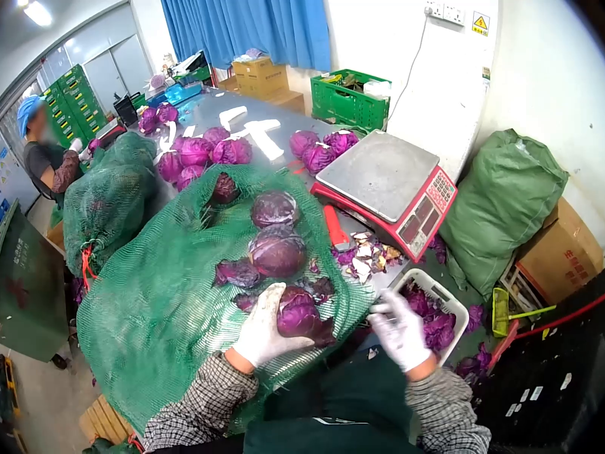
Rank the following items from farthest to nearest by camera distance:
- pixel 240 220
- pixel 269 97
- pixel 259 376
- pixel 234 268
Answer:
pixel 269 97
pixel 240 220
pixel 234 268
pixel 259 376

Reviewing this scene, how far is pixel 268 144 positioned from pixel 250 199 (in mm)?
289

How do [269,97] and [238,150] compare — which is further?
[269,97]

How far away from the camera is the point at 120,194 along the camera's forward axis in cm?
48.9

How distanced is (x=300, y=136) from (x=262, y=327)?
573mm

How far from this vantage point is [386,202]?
47.1 cm

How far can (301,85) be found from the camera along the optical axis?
1981mm

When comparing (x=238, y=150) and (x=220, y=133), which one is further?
(x=220, y=133)

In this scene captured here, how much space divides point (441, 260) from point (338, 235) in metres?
1.175

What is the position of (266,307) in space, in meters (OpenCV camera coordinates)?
(-0.057, 0.129, 0.354)

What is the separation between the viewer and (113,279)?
0.388m

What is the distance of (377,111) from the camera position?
1.169 metres

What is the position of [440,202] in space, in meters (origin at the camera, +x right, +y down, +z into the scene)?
(0.363, -0.065, 0.528)

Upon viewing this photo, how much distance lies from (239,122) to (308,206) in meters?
0.708

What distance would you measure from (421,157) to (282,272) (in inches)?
18.41

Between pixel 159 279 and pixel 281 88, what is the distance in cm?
217.3

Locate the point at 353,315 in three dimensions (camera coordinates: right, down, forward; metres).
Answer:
(0.105, 0.180, 0.443)

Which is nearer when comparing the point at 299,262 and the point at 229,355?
the point at 229,355

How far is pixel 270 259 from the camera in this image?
448 millimetres

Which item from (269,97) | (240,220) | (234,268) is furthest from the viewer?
(269,97)

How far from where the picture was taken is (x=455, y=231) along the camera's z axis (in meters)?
1.153

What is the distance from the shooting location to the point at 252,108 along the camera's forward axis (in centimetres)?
112.1

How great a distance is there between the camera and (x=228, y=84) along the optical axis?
7.453 feet
